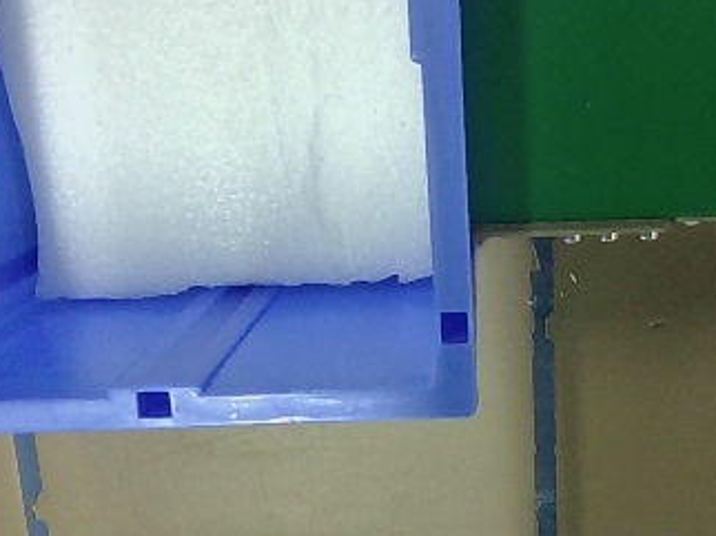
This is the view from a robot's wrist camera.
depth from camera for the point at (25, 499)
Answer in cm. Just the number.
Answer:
50.1
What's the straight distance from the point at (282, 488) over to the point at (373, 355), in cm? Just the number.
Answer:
15.9
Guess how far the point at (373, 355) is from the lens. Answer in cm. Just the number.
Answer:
35.0
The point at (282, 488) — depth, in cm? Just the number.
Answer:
48.5
